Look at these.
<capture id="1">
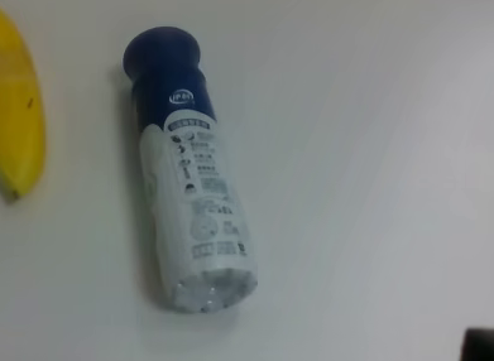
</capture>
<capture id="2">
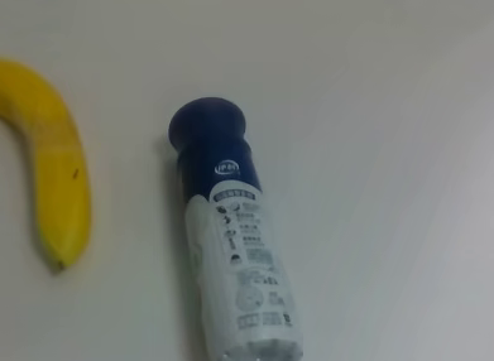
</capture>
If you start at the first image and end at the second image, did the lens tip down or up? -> up
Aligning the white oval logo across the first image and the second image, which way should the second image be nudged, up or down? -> up
